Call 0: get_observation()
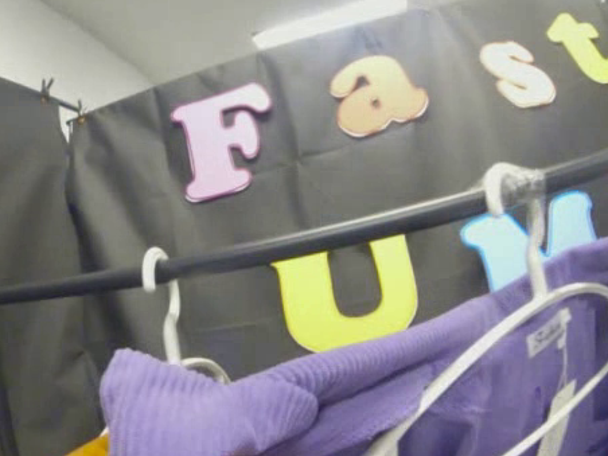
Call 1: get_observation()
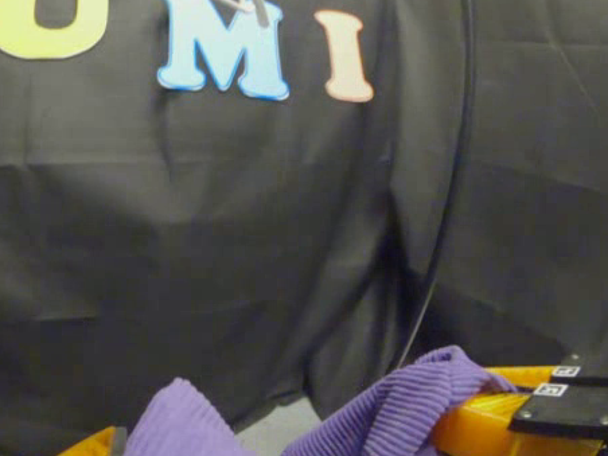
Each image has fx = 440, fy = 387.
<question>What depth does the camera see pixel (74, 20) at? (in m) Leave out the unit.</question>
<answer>0.709</answer>
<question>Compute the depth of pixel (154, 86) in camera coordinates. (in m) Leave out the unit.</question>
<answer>0.790</answer>
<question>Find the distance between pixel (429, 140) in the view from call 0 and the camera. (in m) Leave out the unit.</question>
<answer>0.974</answer>
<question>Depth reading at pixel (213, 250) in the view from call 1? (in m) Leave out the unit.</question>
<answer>0.829</answer>
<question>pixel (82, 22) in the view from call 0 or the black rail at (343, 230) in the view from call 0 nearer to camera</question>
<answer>black rail at (343, 230) in the view from call 0</answer>
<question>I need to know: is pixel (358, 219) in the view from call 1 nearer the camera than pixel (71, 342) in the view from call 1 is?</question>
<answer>Nope.</answer>
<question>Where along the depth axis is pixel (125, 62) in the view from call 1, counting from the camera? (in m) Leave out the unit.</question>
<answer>0.753</answer>
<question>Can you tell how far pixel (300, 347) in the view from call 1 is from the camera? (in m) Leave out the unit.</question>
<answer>1.036</answer>
